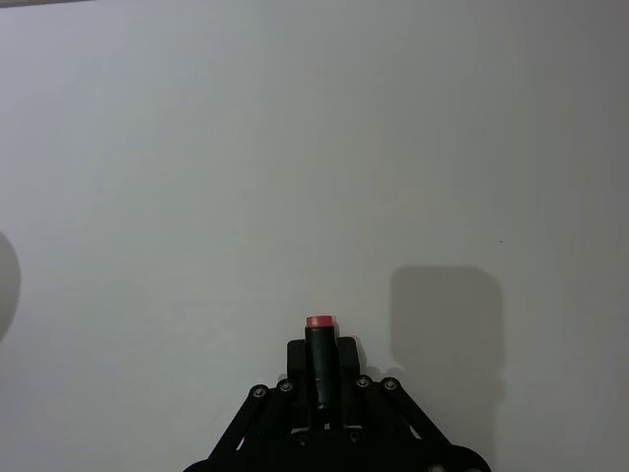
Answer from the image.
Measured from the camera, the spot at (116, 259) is 0.20 m away.
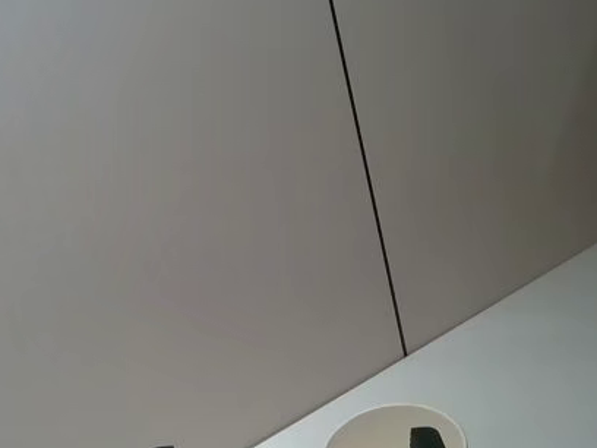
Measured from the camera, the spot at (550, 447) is 0.46 m away.
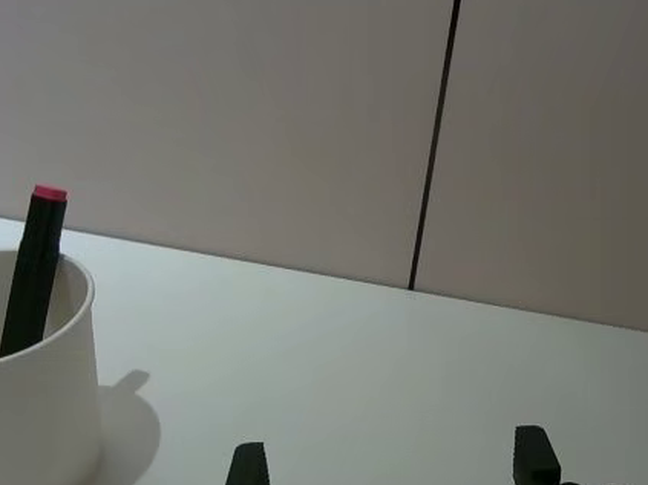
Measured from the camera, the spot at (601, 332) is 0.45 m away.
